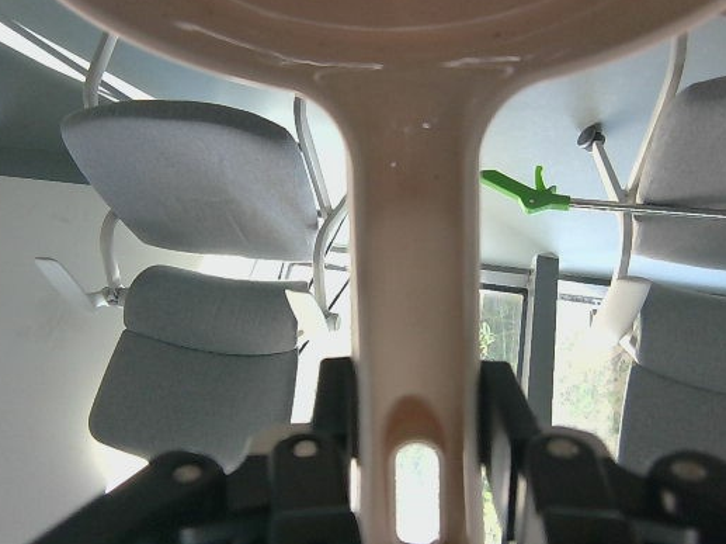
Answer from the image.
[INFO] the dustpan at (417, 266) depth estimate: 142 mm
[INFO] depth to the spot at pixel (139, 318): 1439 mm
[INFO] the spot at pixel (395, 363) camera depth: 143 mm
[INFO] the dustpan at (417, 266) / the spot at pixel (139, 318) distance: 1396 mm
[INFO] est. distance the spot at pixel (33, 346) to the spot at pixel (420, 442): 1723 mm
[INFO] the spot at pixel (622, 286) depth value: 1035 mm
